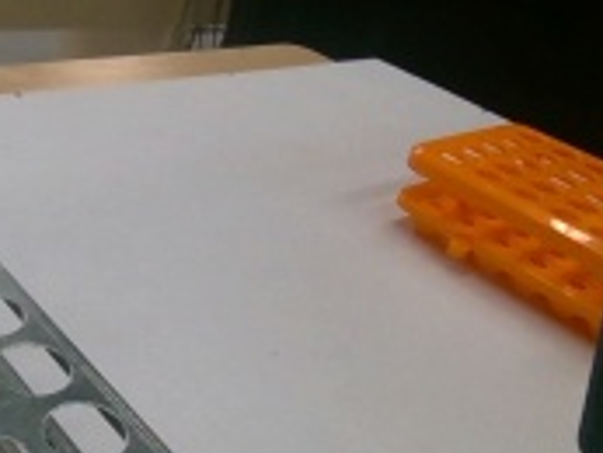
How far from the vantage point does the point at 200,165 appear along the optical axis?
0.47m

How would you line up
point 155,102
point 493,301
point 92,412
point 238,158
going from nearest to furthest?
point 92,412 → point 493,301 → point 238,158 → point 155,102

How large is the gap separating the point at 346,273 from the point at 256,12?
1.31 m

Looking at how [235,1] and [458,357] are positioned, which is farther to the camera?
[235,1]

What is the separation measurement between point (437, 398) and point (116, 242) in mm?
167

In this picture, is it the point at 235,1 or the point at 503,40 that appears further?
the point at 235,1

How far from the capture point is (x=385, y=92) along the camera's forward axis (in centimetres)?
69.6

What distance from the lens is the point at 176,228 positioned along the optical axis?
39.7cm

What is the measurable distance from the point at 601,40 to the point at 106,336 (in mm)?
1130

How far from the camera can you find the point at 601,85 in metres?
1.26

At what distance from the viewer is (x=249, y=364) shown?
1.036 feet

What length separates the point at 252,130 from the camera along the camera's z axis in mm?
544

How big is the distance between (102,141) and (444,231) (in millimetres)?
210

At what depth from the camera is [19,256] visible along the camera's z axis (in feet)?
1.10

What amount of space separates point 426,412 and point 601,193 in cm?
19.8

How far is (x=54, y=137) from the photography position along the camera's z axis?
455 mm

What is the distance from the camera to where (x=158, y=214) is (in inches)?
16.03

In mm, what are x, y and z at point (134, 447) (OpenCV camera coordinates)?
(-37, 49, 162)

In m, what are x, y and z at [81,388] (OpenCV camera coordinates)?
(-0.052, 0.039, 0.172)

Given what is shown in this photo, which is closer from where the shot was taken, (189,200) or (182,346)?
(182,346)

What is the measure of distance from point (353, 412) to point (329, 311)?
0.07 meters

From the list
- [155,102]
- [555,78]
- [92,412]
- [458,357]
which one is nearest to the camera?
[92,412]

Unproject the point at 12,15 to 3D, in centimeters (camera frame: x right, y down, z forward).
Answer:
(-66.1, -48.6, 169.0)
